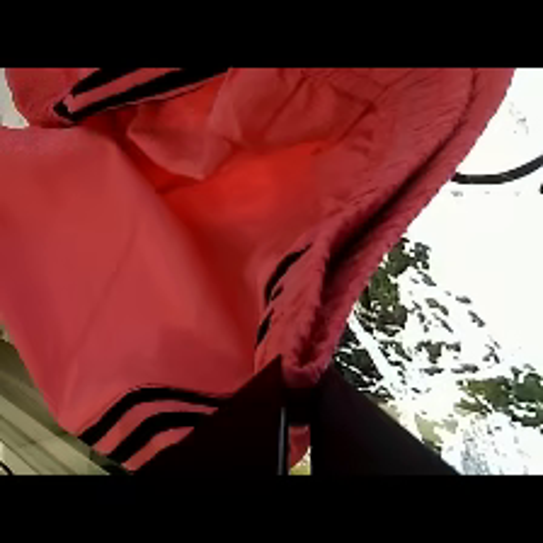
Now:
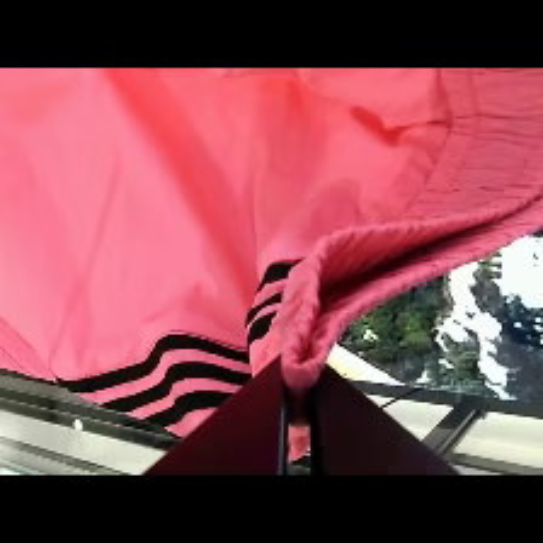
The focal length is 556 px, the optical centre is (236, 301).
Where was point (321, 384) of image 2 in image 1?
on the gripper
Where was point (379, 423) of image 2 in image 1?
on the gripper
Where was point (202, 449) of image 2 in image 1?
on the gripper
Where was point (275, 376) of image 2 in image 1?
on the gripper
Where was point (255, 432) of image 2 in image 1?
on the gripper
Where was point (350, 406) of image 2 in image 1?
on the gripper
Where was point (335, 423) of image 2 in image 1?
on the gripper
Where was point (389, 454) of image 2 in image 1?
on the gripper
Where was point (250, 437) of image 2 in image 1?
on the gripper
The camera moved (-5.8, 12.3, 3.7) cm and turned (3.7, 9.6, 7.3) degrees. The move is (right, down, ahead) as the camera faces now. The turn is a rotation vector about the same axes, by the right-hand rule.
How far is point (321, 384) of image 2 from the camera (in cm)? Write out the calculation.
In image 1: it moves with the camera, so can't triangulate
Depth by eye: about 13.9 cm
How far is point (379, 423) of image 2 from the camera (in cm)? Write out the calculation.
In image 1: it moves with the camera, so can't triangulate
Depth by eye: about 11.8 cm
